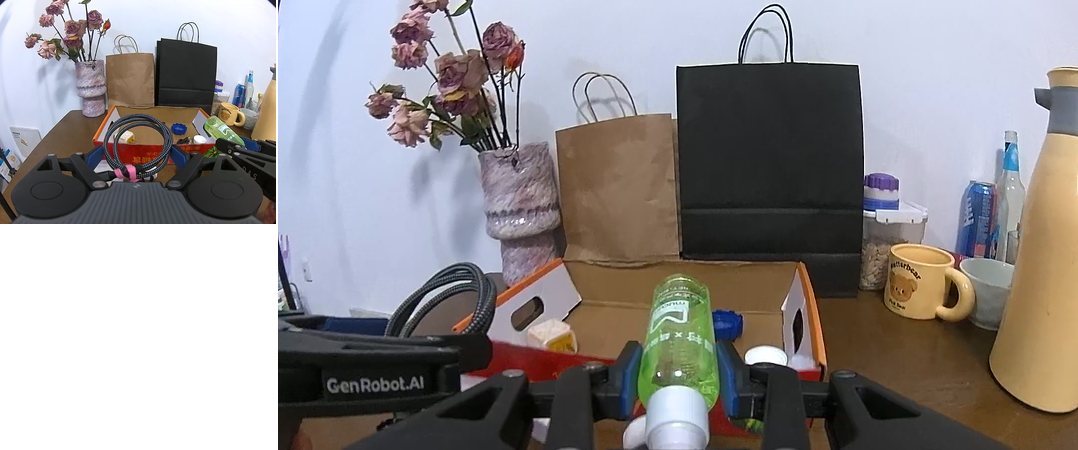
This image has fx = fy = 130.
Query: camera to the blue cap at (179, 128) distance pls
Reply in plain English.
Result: As far as I can tell, the blue cap at (179, 128) is 412 mm from the camera.
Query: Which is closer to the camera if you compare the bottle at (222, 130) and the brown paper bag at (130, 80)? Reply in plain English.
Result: Of the brown paper bag at (130, 80) and the bottle at (222, 130), the one nearer the lens is the bottle.
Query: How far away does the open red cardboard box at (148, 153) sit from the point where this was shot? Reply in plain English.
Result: Along the camera's viewing axis, the open red cardboard box at (148, 153) is 268 mm out.
